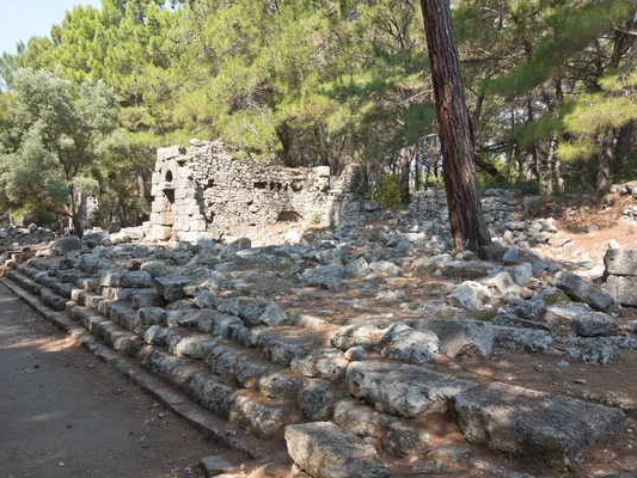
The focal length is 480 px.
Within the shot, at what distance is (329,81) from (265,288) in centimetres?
1204

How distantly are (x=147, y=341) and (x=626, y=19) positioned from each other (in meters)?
11.1

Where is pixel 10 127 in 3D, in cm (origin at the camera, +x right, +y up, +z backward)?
(-1335, 484, -2072)

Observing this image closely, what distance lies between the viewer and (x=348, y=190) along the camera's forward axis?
18606mm

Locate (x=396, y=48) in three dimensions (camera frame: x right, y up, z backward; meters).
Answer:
(2.57, 6.33, -16.15)

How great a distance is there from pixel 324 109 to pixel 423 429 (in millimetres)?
14803

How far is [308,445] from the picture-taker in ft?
8.60

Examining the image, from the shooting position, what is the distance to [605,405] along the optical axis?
267 centimetres

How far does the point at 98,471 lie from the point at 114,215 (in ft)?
85.7

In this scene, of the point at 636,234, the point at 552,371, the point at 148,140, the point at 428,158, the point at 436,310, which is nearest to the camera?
the point at 552,371

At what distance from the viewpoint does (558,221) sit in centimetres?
1188

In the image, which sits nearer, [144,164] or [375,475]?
[375,475]

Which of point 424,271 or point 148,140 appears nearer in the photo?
point 424,271

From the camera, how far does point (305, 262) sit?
880cm

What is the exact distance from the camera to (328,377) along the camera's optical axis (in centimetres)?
352

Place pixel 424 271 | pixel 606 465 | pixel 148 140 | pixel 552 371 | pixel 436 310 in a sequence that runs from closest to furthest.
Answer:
1. pixel 606 465
2. pixel 552 371
3. pixel 436 310
4. pixel 424 271
5. pixel 148 140

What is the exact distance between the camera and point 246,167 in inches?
686

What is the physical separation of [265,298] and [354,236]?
8575 millimetres

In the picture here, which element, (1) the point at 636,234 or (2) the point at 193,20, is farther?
(2) the point at 193,20

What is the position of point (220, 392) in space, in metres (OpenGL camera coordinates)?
(-0.80, -1.25, -3.94)

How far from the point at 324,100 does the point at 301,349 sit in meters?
13.4

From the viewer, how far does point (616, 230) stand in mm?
10852

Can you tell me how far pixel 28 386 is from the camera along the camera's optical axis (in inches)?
196
